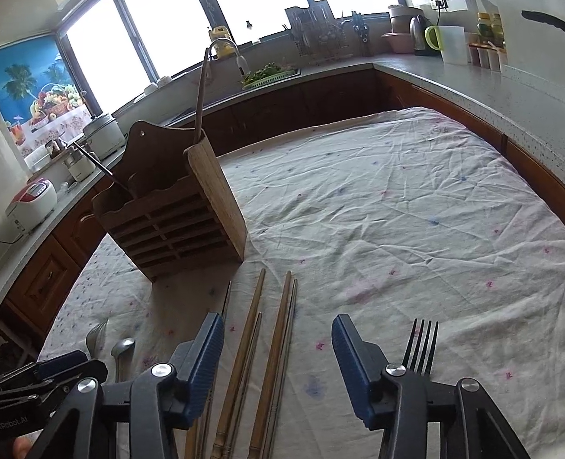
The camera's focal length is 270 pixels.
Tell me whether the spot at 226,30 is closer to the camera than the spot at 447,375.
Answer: No
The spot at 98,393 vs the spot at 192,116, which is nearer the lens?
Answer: The spot at 98,393
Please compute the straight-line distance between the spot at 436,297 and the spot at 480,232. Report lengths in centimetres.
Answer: 9.5 centimeters
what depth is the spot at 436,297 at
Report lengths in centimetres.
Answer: 18.6 centimeters
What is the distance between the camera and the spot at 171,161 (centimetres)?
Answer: 28.2 centimeters
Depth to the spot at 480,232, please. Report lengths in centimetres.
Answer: 21.4 centimeters
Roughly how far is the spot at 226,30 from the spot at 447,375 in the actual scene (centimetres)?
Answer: 198.6 centimeters
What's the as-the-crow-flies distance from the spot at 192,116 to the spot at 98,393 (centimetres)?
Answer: 138.1 centimeters
